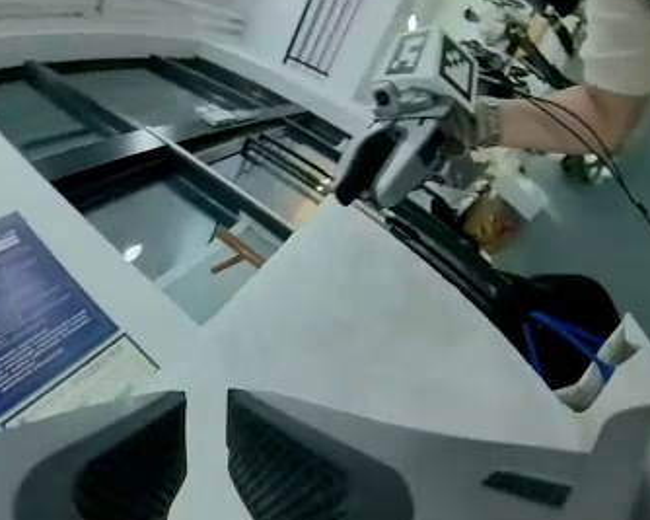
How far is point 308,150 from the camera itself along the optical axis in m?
2.40

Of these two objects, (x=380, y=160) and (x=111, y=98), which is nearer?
(x=380, y=160)

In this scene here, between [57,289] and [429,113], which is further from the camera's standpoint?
[57,289]

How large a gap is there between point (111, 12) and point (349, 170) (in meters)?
3.77

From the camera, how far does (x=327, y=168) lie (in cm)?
229.2

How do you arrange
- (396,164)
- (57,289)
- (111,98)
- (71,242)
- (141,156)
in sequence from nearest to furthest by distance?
(396,164)
(57,289)
(71,242)
(141,156)
(111,98)

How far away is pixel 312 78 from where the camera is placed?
3.33 metres

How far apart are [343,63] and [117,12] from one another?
2.68 meters

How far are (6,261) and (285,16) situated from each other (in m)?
4.08

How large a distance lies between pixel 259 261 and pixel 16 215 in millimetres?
660

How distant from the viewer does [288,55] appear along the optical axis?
3.32 meters

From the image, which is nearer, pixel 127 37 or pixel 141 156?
pixel 141 156

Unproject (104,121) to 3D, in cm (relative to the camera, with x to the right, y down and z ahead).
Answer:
(-140.5, -96.2, 146.5)

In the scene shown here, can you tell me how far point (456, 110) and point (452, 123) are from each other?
0.044 ft

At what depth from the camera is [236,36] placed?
3454 mm

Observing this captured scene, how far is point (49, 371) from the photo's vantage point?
1.157 ft

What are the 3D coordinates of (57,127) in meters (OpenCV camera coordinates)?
(-1.680, -0.911, 1.279)

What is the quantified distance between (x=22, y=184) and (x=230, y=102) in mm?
2439

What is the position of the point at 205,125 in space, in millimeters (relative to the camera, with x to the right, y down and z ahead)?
(-794, -972, 1854)

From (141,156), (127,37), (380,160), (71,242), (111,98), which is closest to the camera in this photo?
(380,160)

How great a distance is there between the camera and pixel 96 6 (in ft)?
5.91

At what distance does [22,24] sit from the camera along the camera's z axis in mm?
1201

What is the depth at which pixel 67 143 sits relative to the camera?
4.077ft
